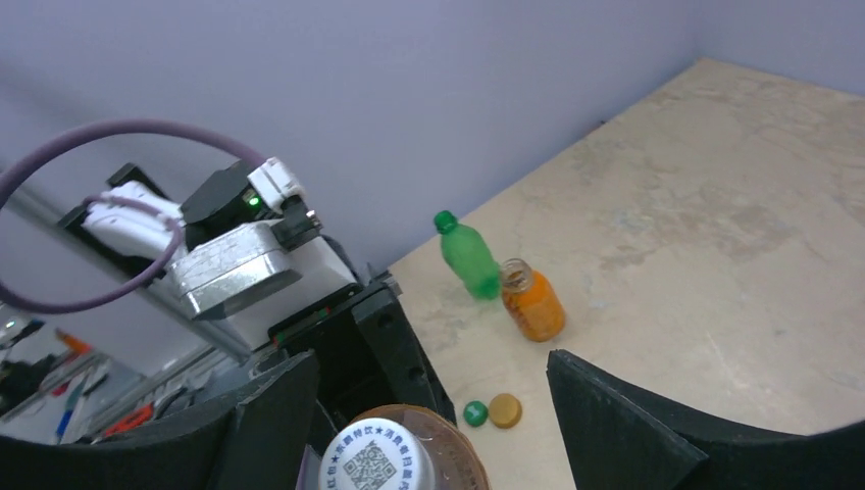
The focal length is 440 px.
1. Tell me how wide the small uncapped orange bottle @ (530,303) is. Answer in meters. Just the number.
0.059
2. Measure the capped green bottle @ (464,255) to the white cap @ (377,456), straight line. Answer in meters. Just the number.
0.491
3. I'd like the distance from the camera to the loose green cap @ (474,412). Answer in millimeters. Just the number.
544
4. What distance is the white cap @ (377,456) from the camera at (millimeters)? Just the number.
121
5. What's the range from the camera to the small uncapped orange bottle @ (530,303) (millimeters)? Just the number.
526
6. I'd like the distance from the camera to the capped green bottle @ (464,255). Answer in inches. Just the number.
23.9
